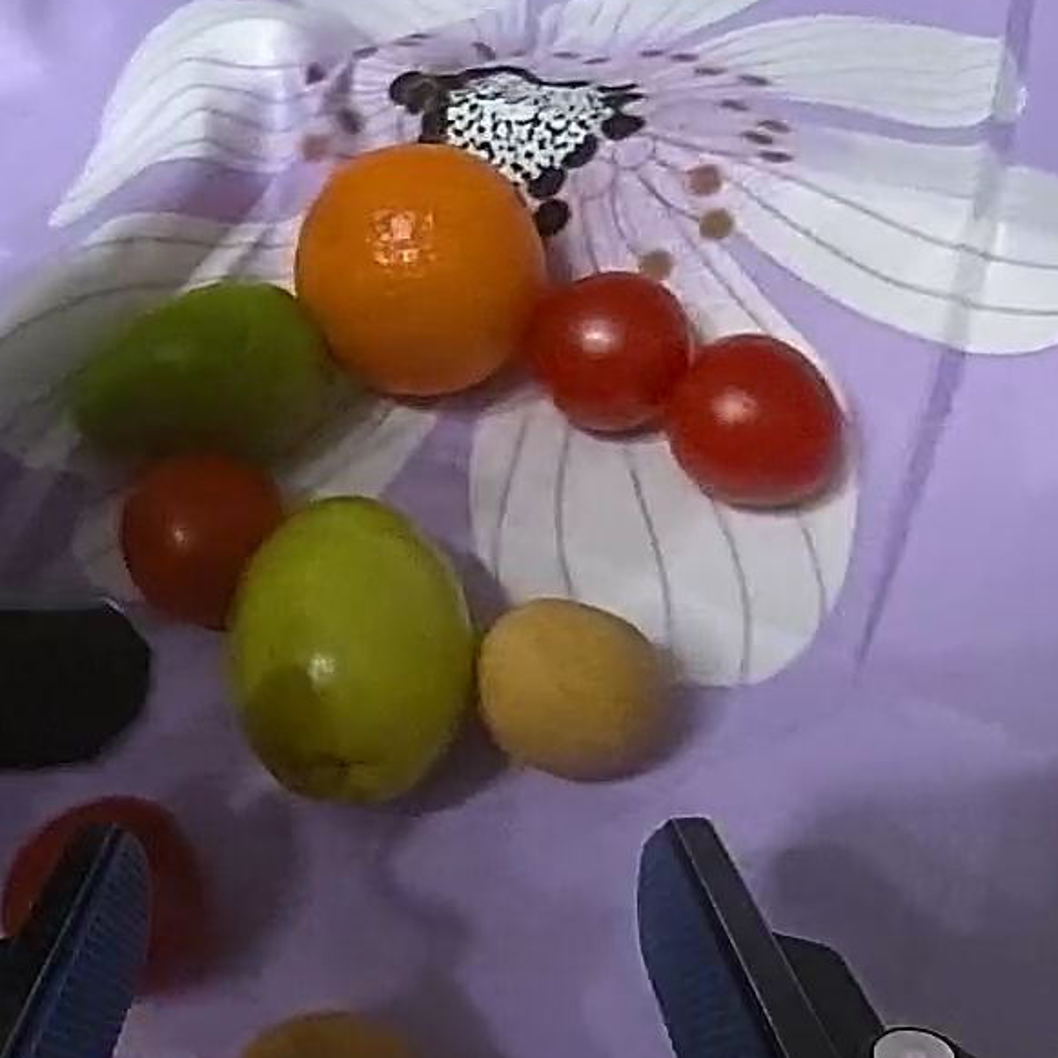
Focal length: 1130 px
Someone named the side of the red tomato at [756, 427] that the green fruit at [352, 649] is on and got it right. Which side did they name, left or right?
Left
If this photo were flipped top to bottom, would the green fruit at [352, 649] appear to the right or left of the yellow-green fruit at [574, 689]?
Left
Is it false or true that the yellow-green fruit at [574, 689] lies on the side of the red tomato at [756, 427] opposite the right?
True
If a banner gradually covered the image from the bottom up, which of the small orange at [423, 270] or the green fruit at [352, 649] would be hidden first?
The green fruit
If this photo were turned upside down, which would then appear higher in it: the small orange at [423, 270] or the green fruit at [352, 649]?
The green fruit
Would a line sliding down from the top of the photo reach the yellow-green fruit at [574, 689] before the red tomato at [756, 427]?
No
